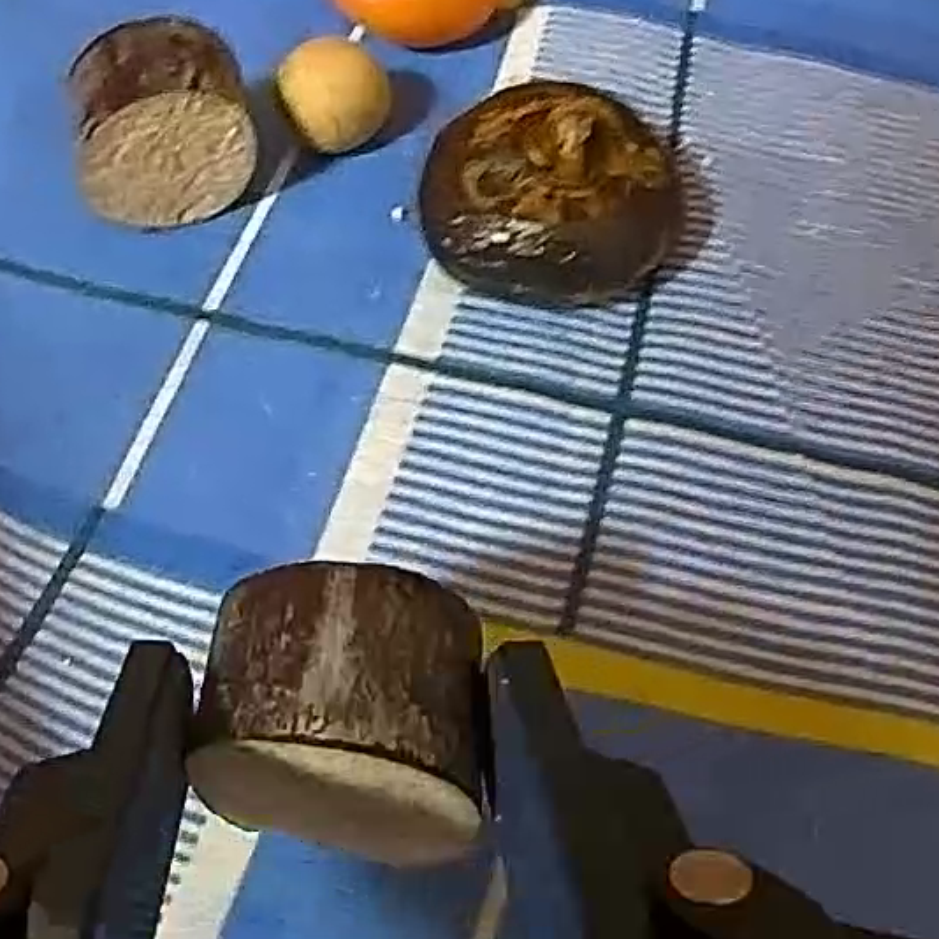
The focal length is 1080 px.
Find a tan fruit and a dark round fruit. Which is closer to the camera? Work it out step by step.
Tan fruit: at (336, 92), depth ≈ 20.7 cm
Dark round fruit: at (545, 194), depth ≈ 17.8 cm
Compare the depths: 17.8 < 20.7
Closer to the camera: dark round fruit
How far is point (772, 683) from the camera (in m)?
0.147
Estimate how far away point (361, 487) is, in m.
0.174
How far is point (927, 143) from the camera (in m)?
0.204
